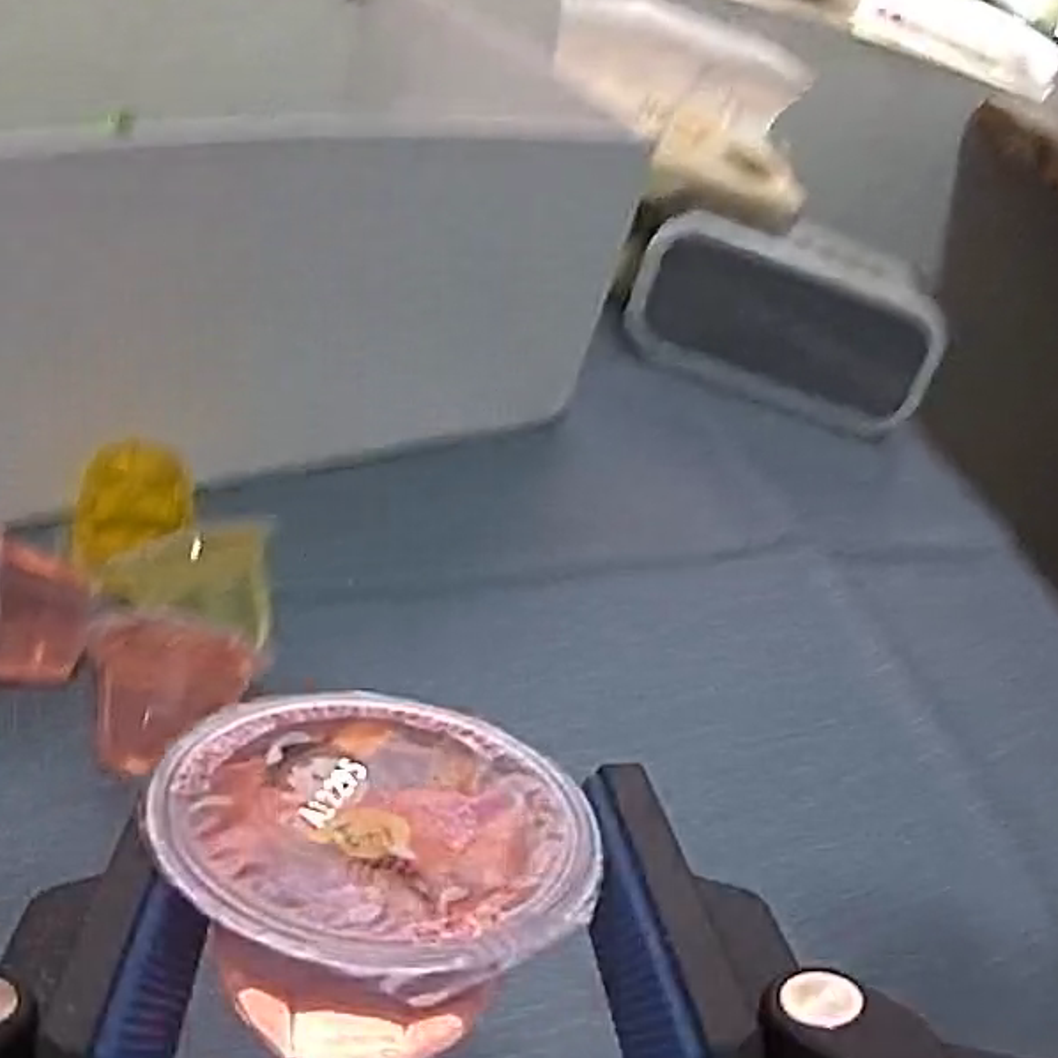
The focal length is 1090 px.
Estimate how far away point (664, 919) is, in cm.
9.1
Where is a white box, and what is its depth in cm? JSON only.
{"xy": [257, 209], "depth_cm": 28.4}
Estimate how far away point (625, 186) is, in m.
0.35
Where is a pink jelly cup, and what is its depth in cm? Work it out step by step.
Pixel: (22, 609)
Endpoints: (2, 683), (33, 545)
Apparent size = √((33 - 2)² + (683 - 545)²) = 141 px
Physical size ≈ 3.6 cm
Distance = focal length · physical size / apparent size = 1090 · 3.6 / 141 = 27.8 cm
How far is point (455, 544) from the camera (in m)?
0.35
